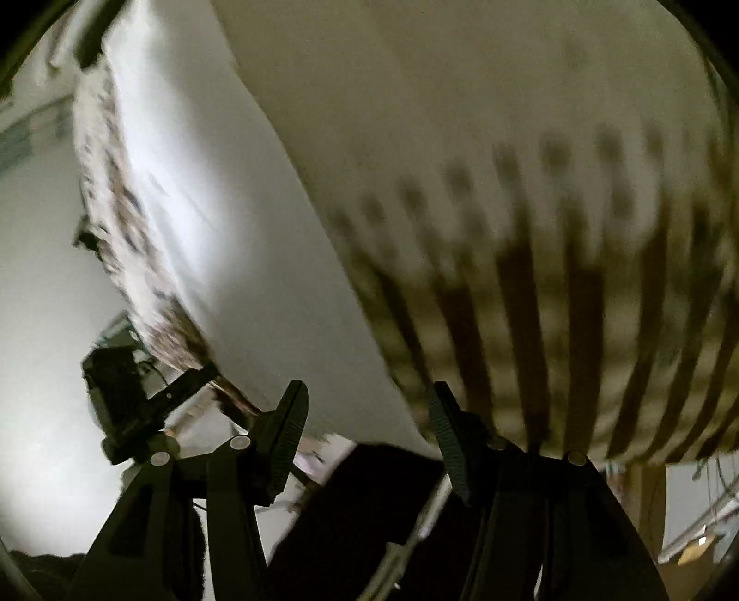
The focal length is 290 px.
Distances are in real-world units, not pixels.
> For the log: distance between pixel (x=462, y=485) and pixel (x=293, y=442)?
approx 6.1 centimeters
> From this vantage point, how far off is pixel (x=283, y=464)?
Around 8.1 centimeters.
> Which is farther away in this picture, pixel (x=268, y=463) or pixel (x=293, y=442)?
Pixel (x=293, y=442) is further away.
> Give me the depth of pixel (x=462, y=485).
7.9 centimeters or so.
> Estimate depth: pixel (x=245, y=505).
Roughly 5.3 centimeters.
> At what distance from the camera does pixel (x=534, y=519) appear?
Its depth is about 5.2 centimeters.
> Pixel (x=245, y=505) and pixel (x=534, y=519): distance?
About 7.6 centimeters.
